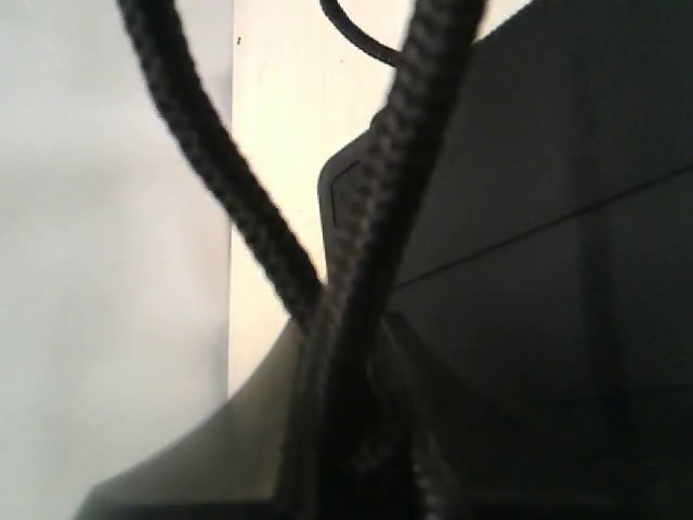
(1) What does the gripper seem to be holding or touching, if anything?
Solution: Seemingly a black cord
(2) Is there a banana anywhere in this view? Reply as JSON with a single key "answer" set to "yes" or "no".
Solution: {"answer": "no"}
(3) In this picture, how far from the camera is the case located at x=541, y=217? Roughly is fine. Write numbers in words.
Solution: twelve centimetres
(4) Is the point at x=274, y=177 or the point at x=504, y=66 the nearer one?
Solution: the point at x=504, y=66
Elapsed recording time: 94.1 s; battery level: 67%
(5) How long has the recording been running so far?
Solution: The recording has been running for 94.1 s.
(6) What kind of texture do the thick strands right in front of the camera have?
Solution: Braided or woven
